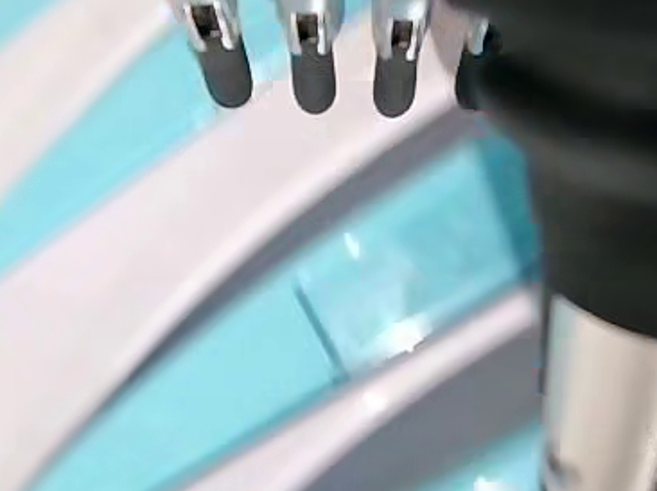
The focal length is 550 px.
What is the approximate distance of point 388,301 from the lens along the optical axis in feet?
0.632

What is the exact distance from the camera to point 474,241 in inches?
7.33

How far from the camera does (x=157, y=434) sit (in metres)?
0.214

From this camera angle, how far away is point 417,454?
17.3cm

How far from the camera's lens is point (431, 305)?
7.34 inches

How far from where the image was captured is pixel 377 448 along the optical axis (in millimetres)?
179

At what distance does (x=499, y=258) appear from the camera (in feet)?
0.596

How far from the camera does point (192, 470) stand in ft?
0.669

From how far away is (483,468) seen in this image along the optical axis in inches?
6.46
